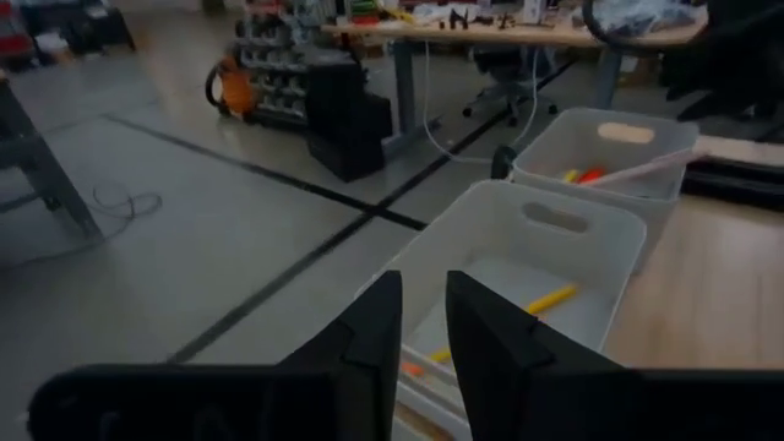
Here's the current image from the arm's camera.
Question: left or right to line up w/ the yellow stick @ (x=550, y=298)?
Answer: right

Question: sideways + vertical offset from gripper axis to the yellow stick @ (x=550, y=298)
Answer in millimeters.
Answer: right by 118, then down by 114

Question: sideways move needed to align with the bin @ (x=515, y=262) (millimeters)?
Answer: right by 103

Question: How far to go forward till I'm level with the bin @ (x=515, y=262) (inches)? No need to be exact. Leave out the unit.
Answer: 10

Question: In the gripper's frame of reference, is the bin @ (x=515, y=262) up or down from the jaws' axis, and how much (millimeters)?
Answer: down by 107

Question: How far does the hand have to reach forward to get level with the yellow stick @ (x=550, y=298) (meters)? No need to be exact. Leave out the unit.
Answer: 0.19

